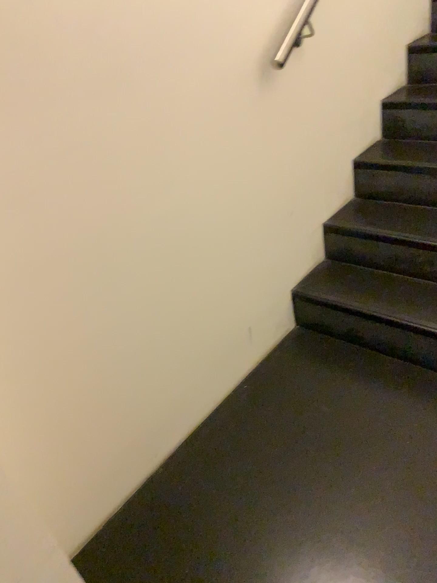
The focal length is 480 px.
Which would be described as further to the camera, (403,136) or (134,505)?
(403,136)

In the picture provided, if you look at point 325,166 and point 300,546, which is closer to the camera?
point 300,546

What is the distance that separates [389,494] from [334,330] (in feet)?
2.24

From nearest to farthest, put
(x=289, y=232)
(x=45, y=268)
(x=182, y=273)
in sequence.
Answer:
(x=45, y=268) < (x=182, y=273) < (x=289, y=232)

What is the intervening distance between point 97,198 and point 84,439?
25.3 inches

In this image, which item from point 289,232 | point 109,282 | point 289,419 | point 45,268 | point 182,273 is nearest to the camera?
point 45,268

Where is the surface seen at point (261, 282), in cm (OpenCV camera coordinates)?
(16, -1, 177)

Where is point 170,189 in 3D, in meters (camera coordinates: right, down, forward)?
(-0.13, -0.26, 1.33)

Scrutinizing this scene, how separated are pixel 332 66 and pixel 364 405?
1217 millimetres

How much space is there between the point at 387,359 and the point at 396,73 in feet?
4.32

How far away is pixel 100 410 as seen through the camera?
1.32 m

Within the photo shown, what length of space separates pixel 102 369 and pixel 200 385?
0.44 m

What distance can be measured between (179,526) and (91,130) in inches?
42.7

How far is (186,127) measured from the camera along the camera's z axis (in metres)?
1.32

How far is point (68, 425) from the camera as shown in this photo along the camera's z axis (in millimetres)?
1246

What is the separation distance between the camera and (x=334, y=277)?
1.96 metres

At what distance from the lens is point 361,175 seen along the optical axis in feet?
6.85

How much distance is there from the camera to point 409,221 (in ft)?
6.22

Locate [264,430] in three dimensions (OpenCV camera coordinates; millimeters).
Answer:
(155, 481, 1607)

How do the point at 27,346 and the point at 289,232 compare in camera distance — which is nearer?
the point at 27,346

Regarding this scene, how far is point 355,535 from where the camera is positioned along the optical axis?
49.5 inches

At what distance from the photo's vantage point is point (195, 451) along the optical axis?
1.59 metres

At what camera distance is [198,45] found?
4.18 ft
